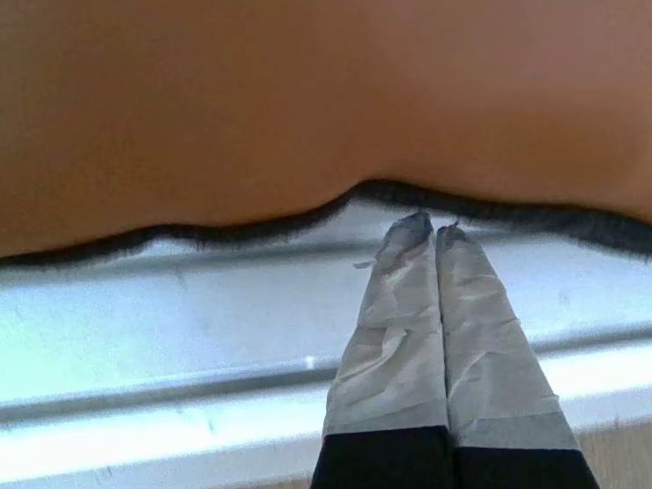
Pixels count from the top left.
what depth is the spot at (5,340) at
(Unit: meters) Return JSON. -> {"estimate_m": 0.193}
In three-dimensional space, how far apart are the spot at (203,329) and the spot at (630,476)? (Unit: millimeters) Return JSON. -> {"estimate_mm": 227}
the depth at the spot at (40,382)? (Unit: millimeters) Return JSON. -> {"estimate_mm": 195}
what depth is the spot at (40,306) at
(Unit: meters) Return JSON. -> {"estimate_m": 0.194}
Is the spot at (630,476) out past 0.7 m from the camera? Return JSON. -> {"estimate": false}
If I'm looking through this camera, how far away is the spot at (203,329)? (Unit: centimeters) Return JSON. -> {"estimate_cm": 19.8}
